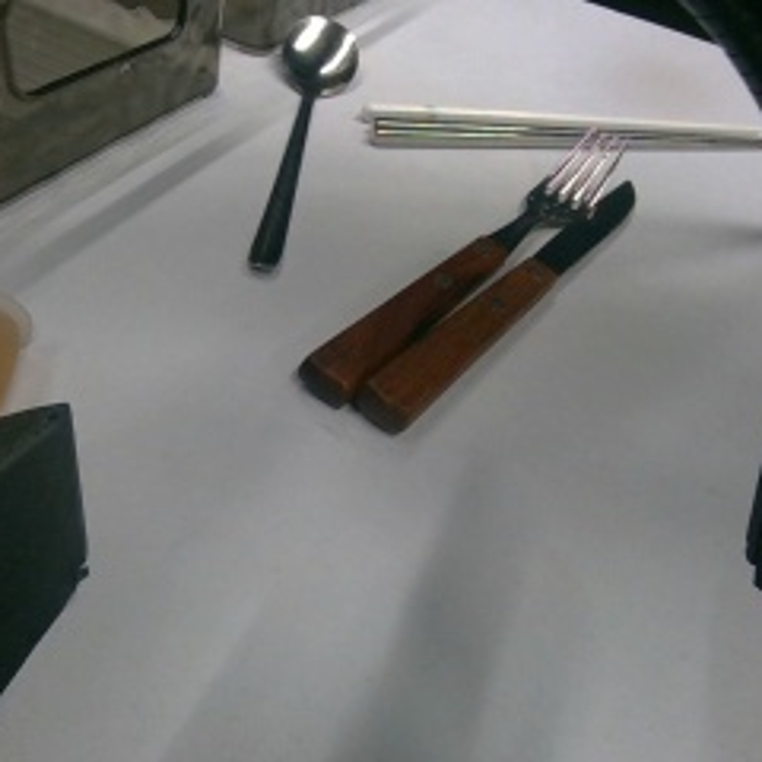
Q1. What's the minimum gripper opening that fits around the tan handle at (420,373)? Tell me briefly.
A1. 1.5 centimeters, roughly.

Q2. Looking at this photo, what's the depth of the tan handle at (420,373)? Tell me briefly.
A2. About 18.7 centimeters from the camera.

Q3. Camera distance of the spoon? Answer in a sentence.
A3. The camera is 31.6 centimeters from the spoon.

Q4. Estimate how far from the lens the fork is. Tell me briefly.
A4. 19.4 centimeters.

